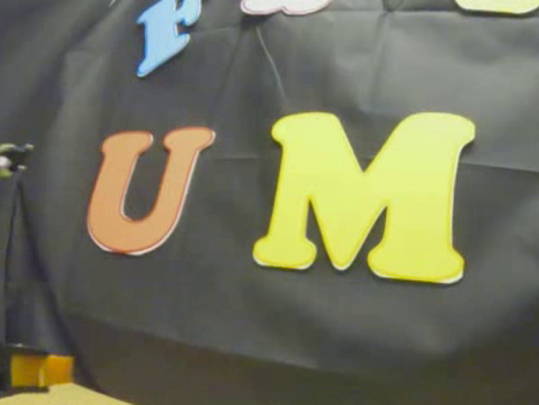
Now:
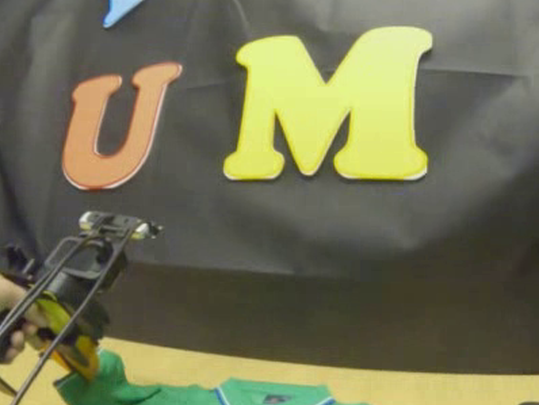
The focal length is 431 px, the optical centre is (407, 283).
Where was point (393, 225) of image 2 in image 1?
[425, 328]
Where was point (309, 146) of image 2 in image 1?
[343, 239]
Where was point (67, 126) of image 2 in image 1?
[94, 181]
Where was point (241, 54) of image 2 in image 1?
[277, 129]
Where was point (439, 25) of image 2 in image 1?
[482, 112]
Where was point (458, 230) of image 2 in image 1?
[490, 335]
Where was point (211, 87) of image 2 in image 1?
[245, 161]
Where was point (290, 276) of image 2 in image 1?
[317, 369]
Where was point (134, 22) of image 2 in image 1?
[169, 75]
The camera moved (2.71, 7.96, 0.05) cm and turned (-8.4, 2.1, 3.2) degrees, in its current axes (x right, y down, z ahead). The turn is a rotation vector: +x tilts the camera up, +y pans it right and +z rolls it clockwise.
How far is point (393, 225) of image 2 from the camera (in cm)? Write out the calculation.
Same point in image 1: (425, 328)
Lens distortion: too large to triangulate
Estimated depth ≈ 66.5 cm
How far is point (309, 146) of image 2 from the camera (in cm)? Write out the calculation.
Same point in image 1: (343, 239)
Lens distortion: too large to triangulate
Estimated depth ≈ 66.4 cm
